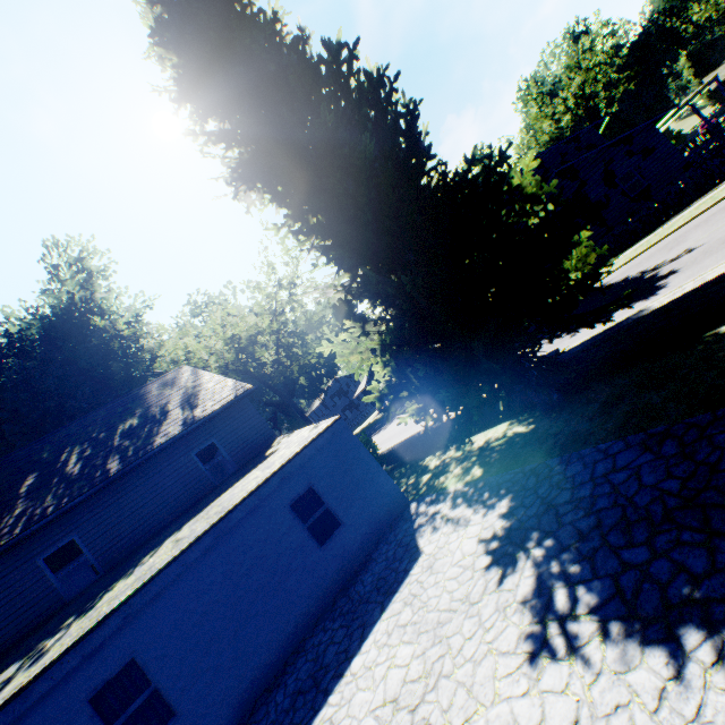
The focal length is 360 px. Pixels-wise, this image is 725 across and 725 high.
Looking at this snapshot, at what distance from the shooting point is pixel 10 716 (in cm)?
622

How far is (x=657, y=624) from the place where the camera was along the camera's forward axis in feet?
11.2

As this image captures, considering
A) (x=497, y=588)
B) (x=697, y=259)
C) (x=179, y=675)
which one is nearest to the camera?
(x=497, y=588)

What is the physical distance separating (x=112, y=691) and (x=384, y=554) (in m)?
6.11

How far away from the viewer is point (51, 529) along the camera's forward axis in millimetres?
11227

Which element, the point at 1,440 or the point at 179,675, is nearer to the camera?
the point at 179,675

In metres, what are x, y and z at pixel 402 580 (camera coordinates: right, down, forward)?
(0.83, 4.52, 7.52)

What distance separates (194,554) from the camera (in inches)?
330

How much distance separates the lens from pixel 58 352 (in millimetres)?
21938

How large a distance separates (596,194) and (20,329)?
41800 millimetres

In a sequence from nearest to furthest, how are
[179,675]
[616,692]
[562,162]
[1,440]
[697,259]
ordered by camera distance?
[616,692], [179,675], [697,259], [1,440], [562,162]

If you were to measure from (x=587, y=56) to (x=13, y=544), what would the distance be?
76973 mm

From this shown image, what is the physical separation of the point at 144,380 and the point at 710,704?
28.4 m

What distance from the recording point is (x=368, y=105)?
26.8ft

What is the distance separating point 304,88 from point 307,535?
35.9 feet

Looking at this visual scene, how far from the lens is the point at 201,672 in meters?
7.57

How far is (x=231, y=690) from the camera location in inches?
301

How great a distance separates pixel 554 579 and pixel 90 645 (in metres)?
8.52

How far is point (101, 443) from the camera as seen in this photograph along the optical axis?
47.5 ft

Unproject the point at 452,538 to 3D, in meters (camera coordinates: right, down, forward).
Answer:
(1.86, 3.64, 7.49)

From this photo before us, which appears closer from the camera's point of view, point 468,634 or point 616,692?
point 616,692

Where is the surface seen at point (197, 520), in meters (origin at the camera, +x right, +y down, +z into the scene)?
(-4.59, 4.40, 10.09)

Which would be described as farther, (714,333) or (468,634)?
(714,333)
